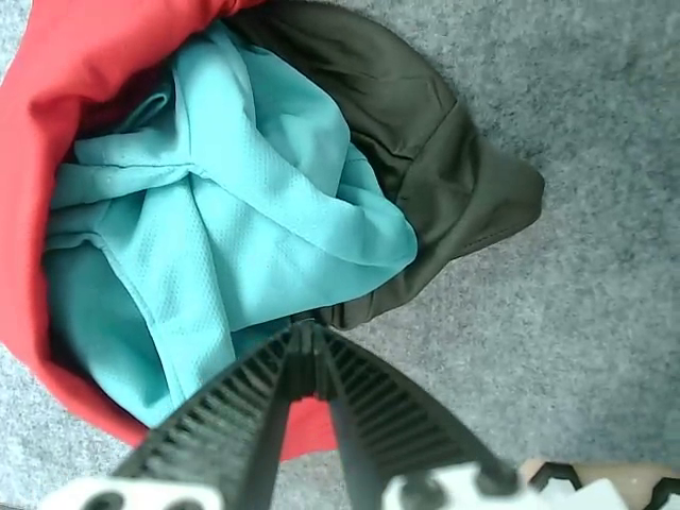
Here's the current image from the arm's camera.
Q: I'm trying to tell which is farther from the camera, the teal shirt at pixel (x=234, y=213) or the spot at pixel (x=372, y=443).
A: The teal shirt at pixel (x=234, y=213)
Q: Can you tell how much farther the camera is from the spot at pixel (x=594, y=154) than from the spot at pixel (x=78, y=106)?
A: 0.067 m
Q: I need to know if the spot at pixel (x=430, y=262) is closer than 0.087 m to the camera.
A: No
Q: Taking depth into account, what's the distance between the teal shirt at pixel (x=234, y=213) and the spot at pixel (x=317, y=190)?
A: 0.030 m
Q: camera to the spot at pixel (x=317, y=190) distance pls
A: 0.162 m
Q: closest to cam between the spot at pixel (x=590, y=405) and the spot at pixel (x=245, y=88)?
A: The spot at pixel (x=245, y=88)
